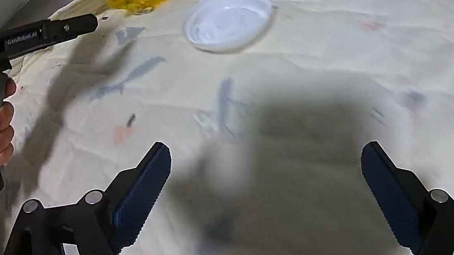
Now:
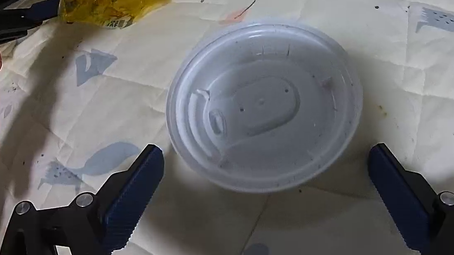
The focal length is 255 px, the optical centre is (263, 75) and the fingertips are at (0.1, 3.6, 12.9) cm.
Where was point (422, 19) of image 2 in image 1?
out of view
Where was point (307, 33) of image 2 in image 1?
out of view
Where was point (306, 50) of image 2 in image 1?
[251, 0]
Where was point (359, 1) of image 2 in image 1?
out of view
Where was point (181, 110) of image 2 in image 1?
[188, 31]
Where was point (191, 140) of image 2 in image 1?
[194, 39]
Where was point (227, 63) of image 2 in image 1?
[210, 13]
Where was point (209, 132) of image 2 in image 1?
[202, 39]
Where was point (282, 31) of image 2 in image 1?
out of view
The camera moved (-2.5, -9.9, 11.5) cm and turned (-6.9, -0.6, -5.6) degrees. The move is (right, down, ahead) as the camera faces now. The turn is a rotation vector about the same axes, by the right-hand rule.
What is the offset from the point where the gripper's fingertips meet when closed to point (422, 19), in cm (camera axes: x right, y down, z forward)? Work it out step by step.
Match in image 1: out of view, so can't triangulate
Estimated depth: about 15.0 cm
Right of the camera: about 11.2 cm
Down from the camera: about -3.9 cm
From the fingertips = (right, down, depth) - fingertips = (11.2, -3.9, 15.0) - (0.1, 3.6, 12.9) = (11.1, -7.5, 2.1) cm
Would closing now pinch that exact spot? no
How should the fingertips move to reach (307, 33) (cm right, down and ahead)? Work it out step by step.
Match in image 1: out of view, so can't triangulate
Estimated depth: about 14.0 cm
Right of the camera = (x - centre x) * depth / focal length = (307 - 263) * 14.0 / 255 = 2.4 cm
Down from the camera = (y - centre y) * depth / focal length = (33 - 75) * 14.0 / 255 = -2.3 cm
From the fingertips = (right, down, depth) - fingertips = (2.4, -2.3, 14.0) - (0.1, 3.6, 12.9) = (2.3, -5.9, 1.1) cm
Would closing now pinch that exact spot? no
